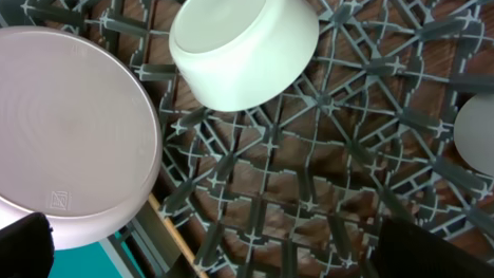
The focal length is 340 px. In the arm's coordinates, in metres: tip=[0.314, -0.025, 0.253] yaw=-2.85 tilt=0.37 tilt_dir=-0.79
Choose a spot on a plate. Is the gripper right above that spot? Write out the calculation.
Plate: at (37, 132)
Going straight down, the gripper lands at: (260, 120)
Gap right in the picture ≈ -0.146 m
Gap up in the picture ≈ 0.003 m
Picture right, in the arm's axes = (cos(yaw), sin(yaw)) = (cos(-2.85), sin(-2.85)) = (-0.958, -0.287)
Picture up, in the arm's axes = (-sin(yaw), cos(yaw)) = (0.287, -0.958)
Move = gap right × picture right + gap up × picture up = -0.146 × (-0.958, -0.287) + 0.003 × (0.287, -0.958) = (0.141, 0.039) m
Target = tip + move = (0.314, -0.025) + (0.141, 0.039) = (0.455, 0.014) m
Distance to move = √(0.141² + 0.039²) = 0.146 m
Lined up (within 0.02 m)? 0.146 ≥ 0.02, so no
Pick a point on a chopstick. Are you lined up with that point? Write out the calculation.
Chopstick: at (185, 249)
Going straight down, the gripper lands at: (260, 120)
Gap right in the picture ≈ -0.073 m
Gap up in the picture ≈ -0.135 m
Picture right, in the arm's axes = (cos(yaw), sin(yaw)) = (cos(-2.85), sin(-2.85)) = (-0.958, -0.287)
Picture up, in the arm's axes = (-sin(yaw), cos(yaw)) = (0.287, -0.958)
Move = gap right × picture right + gap up × picture up = -0.073 × (-0.958, -0.287) + (-0.135) × (0.287, -0.958) = (0.031, 0.150) m
Target = tip + move = (0.314, -0.025) + (0.031, 0.150) = (0.345, 0.125) m
Distance to move = √(0.031² + 0.150²) = 0.153 m
Lined up (within 0.02 m)? 0.153 ≥ 0.02, so no
